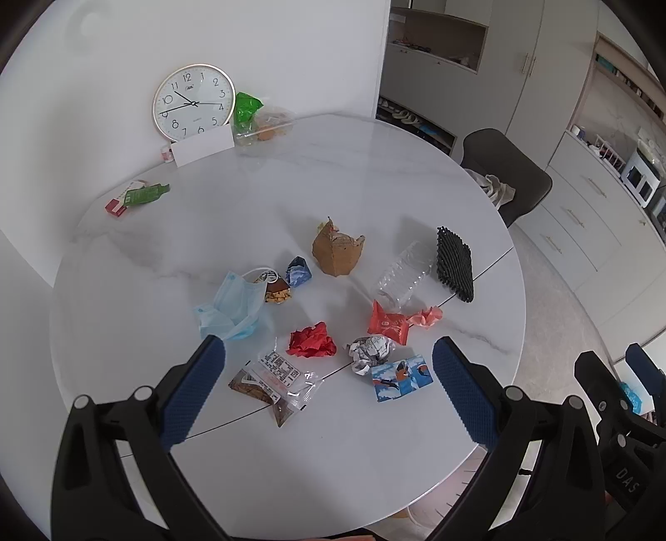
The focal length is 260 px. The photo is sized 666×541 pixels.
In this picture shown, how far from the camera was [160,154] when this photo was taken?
0.638 m

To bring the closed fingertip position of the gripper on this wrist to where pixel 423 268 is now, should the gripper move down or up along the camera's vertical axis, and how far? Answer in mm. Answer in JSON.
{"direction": "up", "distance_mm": 38}

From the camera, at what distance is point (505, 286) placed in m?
0.450

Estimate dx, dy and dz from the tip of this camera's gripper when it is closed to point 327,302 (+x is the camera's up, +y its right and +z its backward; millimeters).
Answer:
(-17, 0, -287)

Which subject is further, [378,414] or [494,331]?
[494,331]

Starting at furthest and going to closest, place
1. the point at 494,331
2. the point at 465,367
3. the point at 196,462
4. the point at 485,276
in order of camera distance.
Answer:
the point at 485,276
the point at 494,331
the point at 196,462
the point at 465,367

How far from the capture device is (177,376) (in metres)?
0.077

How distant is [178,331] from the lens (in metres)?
0.372

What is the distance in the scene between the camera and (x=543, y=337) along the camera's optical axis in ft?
3.777

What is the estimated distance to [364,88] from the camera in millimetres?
850

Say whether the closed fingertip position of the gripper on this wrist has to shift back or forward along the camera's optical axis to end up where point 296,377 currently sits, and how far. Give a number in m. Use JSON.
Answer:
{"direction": "forward", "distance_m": 0.216}

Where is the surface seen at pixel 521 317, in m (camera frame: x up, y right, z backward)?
(-0.096, 0.398, -0.410)

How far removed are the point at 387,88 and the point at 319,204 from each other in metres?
2.471

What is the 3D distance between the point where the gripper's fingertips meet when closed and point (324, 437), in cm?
25.8

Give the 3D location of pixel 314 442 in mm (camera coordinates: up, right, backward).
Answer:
(-235, -19, -295)

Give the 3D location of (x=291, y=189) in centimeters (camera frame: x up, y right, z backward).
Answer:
(19.0, -8.5, -57.7)

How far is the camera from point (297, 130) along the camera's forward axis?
0.762 meters

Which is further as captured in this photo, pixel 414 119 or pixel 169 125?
pixel 414 119

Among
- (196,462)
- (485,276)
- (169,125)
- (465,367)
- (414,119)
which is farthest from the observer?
(414,119)

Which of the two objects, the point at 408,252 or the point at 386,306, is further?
the point at 408,252

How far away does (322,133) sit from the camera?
0.751 meters

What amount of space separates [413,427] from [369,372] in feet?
0.385

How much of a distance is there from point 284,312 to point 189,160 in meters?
0.581

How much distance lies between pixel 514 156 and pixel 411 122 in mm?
1714

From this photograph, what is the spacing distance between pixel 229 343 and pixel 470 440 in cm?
41.4

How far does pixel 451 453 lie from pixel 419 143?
86.7cm

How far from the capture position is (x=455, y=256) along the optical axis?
0.430 m
